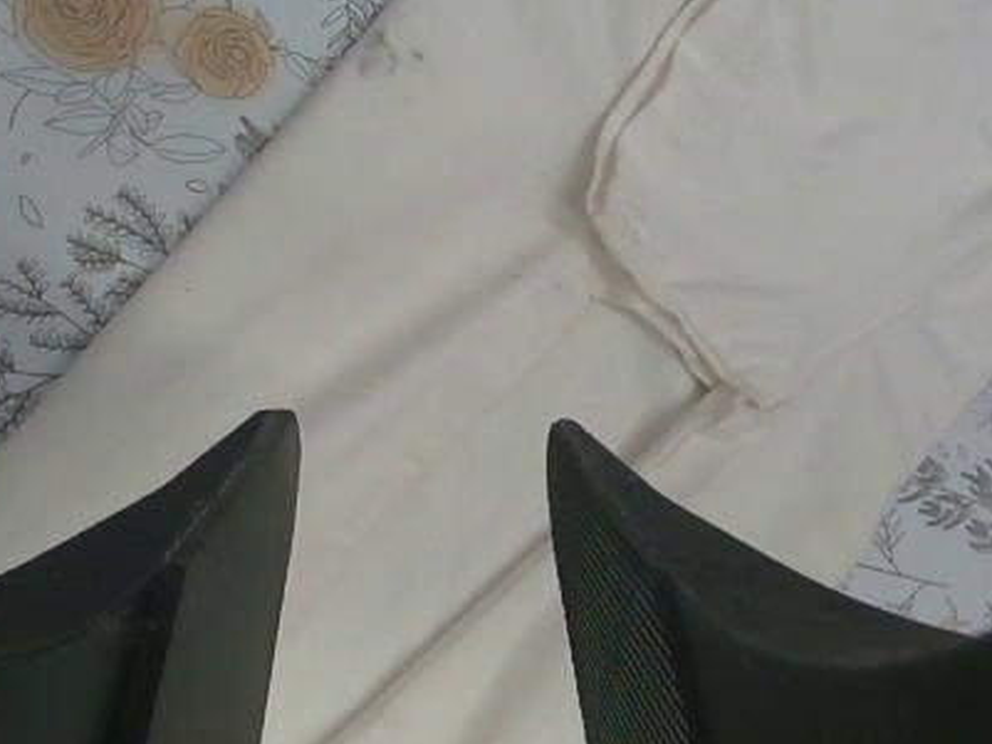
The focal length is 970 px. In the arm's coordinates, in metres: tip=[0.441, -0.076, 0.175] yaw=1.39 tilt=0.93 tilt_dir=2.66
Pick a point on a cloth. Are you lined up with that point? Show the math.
Cloth: at (671, 16)
Where the gripper would land if lowered straight down: (234, 381)
Gap right in the image ~ 0.149 m
Gap up in the image ~ 0.124 m
Image right, in the arm's axes = (cos(yaw), sin(yaw)) = (cos(1.39), sin(1.39)) = (0.180, 0.984)
Image up, in the arm's axes = (-sin(yaw), cos(yaw)) = (-0.984, 0.180)
Move = gap right * image right + gap up * image up = 0.149 * (0.180, 0.984) + 0.124 * (-0.984, 0.180) = (-0.095, 0.169) m
Goal = tip + move = (0.441, -0.076) + (-0.095, 0.169) = (0.346, 0.093) m
Length of the move = sqrt((-0.095)**2 + 0.169**2) = 0.194 m
Lined up (within 0.02 m)? 0.194 >= 0.02, so no
